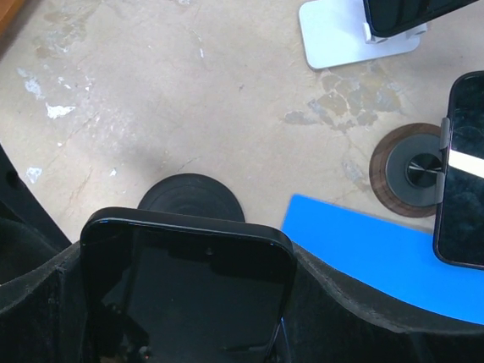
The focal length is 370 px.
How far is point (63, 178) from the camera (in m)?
0.384
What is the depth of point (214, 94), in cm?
37.2
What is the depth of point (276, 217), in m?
0.376
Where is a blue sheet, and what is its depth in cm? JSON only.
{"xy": [378, 250], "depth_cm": 36.8}
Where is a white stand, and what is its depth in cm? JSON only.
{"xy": [340, 41], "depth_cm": 35.7}
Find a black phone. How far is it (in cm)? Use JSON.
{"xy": [189, 276], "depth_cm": 12.5}
